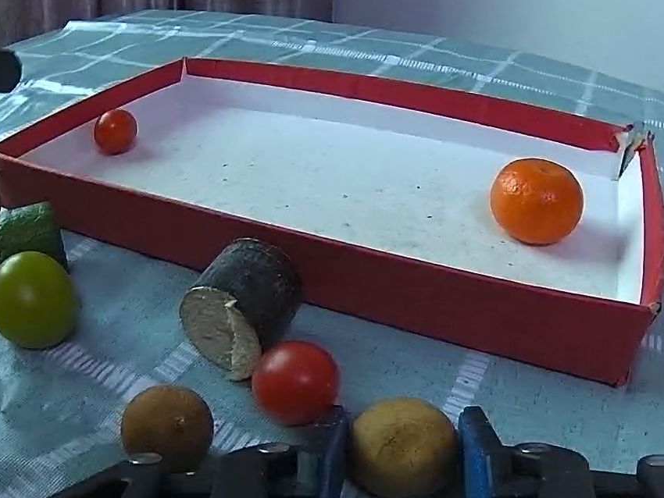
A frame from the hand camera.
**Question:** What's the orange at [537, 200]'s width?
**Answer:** 4.4 cm

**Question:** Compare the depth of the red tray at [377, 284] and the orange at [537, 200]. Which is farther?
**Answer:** the orange

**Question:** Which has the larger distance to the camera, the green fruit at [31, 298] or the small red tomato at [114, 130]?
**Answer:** the small red tomato

